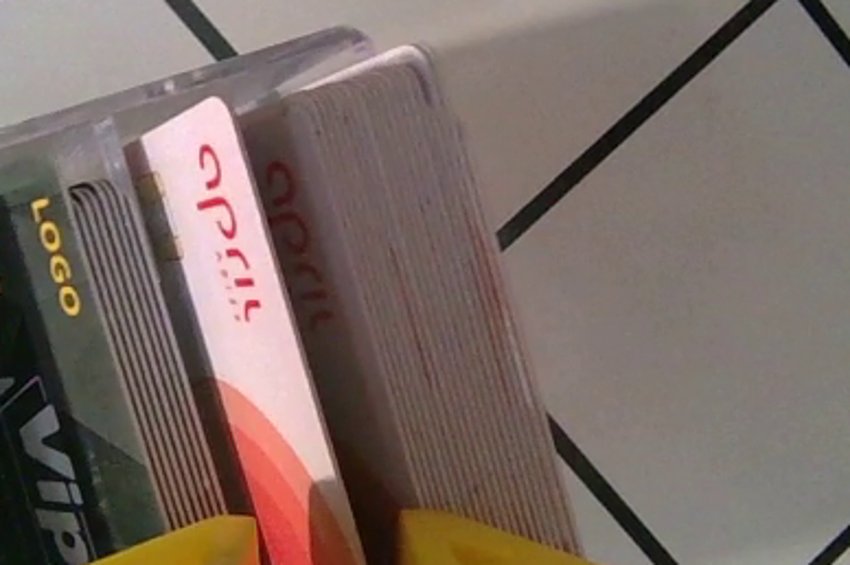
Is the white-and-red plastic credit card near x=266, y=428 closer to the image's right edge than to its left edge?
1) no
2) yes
1
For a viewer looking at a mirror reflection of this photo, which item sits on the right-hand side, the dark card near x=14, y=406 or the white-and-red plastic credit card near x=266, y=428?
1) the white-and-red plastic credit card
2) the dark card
2
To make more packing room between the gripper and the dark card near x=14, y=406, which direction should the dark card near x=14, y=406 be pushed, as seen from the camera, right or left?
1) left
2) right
1
